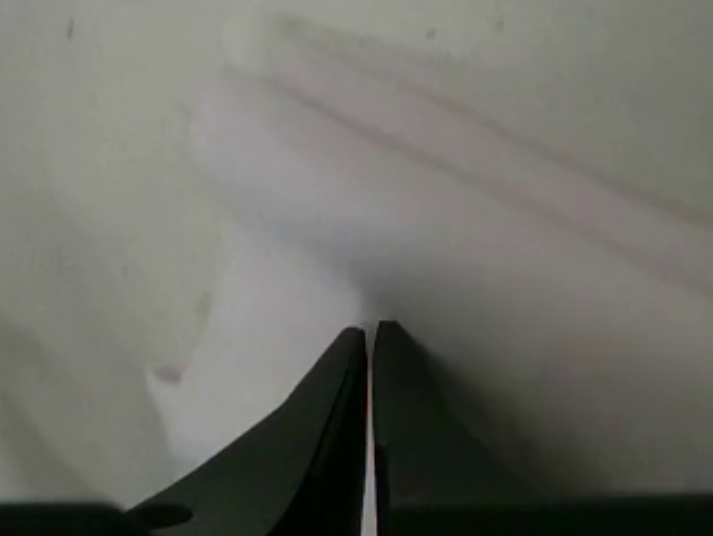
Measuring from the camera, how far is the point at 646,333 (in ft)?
0.428

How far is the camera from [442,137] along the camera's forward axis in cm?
15.2

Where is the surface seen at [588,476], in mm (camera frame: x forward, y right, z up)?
(142, 38, -34)

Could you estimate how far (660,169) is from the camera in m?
0.128

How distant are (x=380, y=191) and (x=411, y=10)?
0.033m

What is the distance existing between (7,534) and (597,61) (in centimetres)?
11.6

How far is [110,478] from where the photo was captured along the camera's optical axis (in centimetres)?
25.5

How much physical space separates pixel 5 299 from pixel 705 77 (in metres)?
0.230

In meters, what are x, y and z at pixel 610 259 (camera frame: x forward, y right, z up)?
(0.133, 0.039, 0.001)

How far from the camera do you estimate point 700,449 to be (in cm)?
12.8

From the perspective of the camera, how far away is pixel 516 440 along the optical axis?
15.0 centimetres

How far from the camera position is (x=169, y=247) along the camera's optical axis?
0.216m

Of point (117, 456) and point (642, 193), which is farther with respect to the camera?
point (117, 456)

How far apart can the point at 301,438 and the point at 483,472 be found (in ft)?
0.071

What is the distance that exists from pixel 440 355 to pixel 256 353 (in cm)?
5.4

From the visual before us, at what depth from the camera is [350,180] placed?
165 mm

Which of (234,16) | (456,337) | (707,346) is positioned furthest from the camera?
(234,16)

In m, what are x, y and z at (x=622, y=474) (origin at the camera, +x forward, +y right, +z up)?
(0.138, 0.042, -0.032)

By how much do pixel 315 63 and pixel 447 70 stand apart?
0.104 feet

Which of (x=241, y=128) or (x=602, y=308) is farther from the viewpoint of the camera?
(x=241, y=128)

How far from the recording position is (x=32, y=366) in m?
0.277

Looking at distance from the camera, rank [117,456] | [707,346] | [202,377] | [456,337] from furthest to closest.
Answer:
[117,456], [202,377], [456,337], [707,346]

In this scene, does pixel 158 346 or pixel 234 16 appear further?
pixel 158 346
